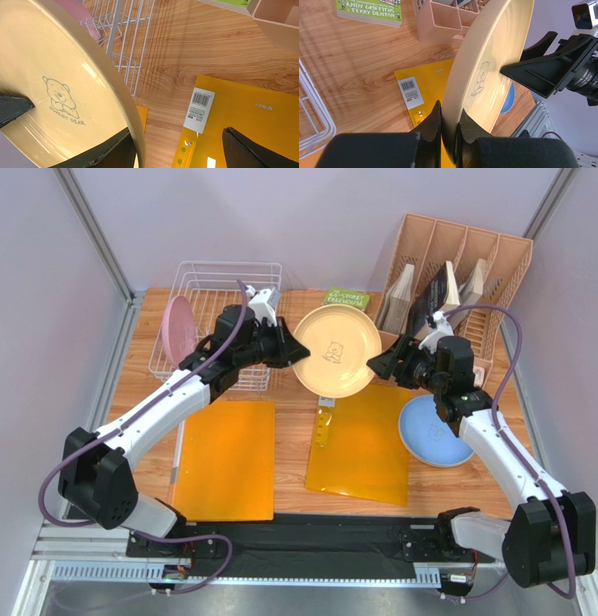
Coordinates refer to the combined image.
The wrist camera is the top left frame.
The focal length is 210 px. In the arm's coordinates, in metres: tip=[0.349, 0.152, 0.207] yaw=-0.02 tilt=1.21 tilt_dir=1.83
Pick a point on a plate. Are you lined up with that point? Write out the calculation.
Plate: pixel (48, 88)
Spot straight below the gripper: (178, 130)
Gap right in the image ≈ -0.096 m
Gap up in the image ≈ 0.038 m
Image right, in the arm's axes = (cos(yaw), sin(yaw)) = (cos(-0.02), sin(-0.02)) = (1.000, -0.020)
Image up, in the arm's axes = (-sin(yaw), cos(yaw)) = (0.020, 1.000)
Move = gap right × image right + gap up × image up = -0.096 × (1.000, -0.020) + 0.038 × (0.020, 1.000) = (-0.095, 0.040) m
Goal = tip + move = (0.349, 0.152) + (-0.095, 0.040) = (0.254, 0.192) m
Distance to move = √((-0.095)² + 0.040²) = 0.103 m
Lined up (within 0.02 m)? 0.103 ≥ 0.02, so no
